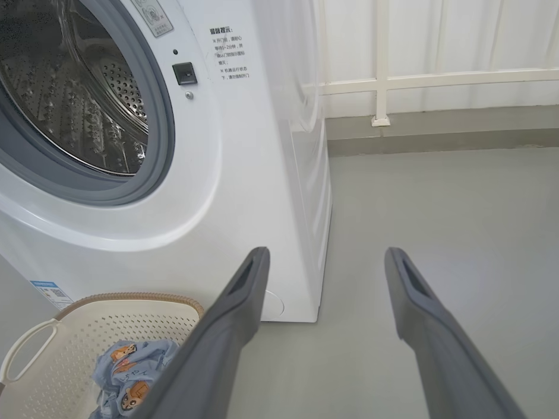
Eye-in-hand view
What distance is pixel (305,289) from the camera at? Round it. -> 47 centimeters
From where this photo was taken, how far away is pixel (529,340)? Round it. -> 43 centimeters
Need depth of pixel (130,41) from the camera. Round it. -> 31 centimeters
How far does the camera sit from pixel (103,245)? Round it. -> 51 centimeters
